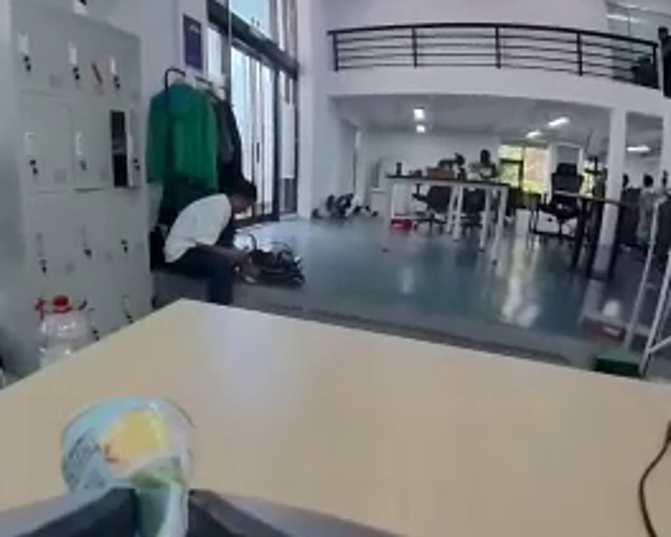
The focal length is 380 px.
### Does the wrapper at (x=125, y=444) sit beyond the 0.2 m mark from the camera? (yes/no)
No

### Does pixel (x=471, y=456) sit beyond the 0.61 m mark from the camera? (yes/no)
No

### Does pixel (x=522, y=342) sit beyond the 5.2 m mark from the camera? (yes/no)
No

### Does pixel (x=379, y=342) sit beyond the 0.8 m mark from the camera? (yes/no)
No

